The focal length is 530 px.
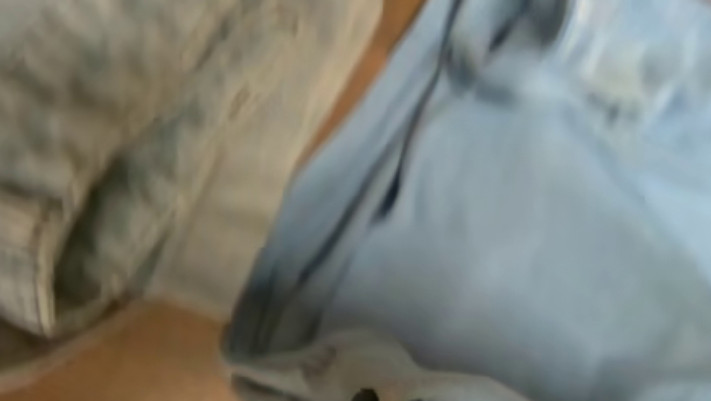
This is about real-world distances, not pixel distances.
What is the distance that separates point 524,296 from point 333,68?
0.138m

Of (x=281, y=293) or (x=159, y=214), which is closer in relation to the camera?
(x=159, y=214)

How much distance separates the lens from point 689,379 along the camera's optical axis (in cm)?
25.2

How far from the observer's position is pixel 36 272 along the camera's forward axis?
0.147 metres

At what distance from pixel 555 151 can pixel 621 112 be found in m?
0.036

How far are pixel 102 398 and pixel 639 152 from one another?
0.901ft

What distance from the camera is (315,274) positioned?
24.1cm

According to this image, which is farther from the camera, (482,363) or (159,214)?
(482,363)

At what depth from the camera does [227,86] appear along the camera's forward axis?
0.188m

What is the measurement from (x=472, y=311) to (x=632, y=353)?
0.283 feet

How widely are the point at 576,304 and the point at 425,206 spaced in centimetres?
8.9

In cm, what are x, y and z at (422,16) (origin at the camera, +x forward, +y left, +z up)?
(23.3, -3.0, 8.0)

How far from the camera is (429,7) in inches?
9.16

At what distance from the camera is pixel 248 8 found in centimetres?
17.4

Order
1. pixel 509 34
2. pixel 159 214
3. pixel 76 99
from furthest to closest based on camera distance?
1. pixel 509 34
2. pixel 159 214
3. pixel 76 99

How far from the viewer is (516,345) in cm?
24.7

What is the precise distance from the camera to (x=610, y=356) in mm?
249

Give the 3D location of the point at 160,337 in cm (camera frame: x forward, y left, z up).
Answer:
(24.0, 8.8, -6.2)

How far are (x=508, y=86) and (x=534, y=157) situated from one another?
0.035m

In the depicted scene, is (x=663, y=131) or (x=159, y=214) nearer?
(x=159, y=214)

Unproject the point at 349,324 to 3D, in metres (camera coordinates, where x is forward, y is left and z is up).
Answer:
(0.243, 0.002, -0.058)

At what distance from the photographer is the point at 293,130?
205 mm

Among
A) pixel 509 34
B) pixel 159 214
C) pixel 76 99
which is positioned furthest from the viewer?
pixel 509 34
